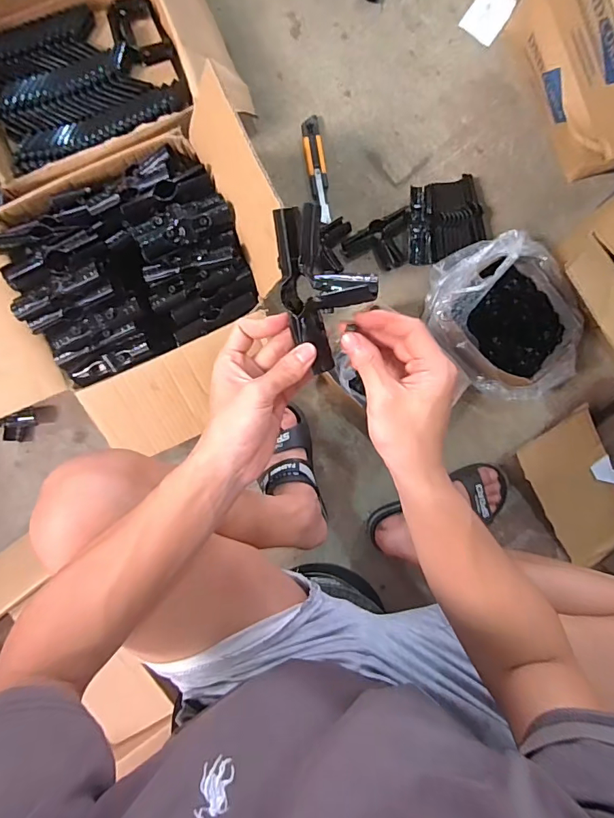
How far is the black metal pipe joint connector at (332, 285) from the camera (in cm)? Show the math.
Edge pixels: (280, 208), (332, 369)
True span: about 13.8 cm
Apparent span = sqrt((332 - 280)^2 + (369 - 208)^2) = 169 px
Focal length: about 450 px
Distance from the camera = focal length * true span / apparent span = 450 * 13.8 / 169 = 36.7 cm
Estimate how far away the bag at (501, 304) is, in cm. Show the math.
Edge pixels: (466, 247), (544, 393)
True span: about 27.3 cm
Apparent span = sqrt((544 - 466)^2 + (393 - 247)^2) = 166 px
Distance from the camera = focal length * true span / apparent span = 450 * 27.3 / 166 = 74.0 cm
